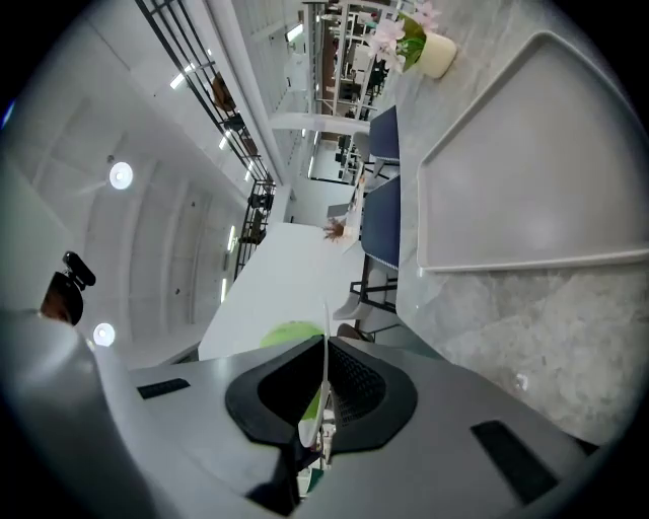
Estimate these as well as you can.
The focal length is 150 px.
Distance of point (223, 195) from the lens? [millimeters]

4431 mm.

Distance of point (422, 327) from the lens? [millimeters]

290 mm.

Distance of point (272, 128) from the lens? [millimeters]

2319 mm.

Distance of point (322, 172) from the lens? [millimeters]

4710 mm.

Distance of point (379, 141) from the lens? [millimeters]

585 mm.

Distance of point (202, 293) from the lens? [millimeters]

4361 mm.

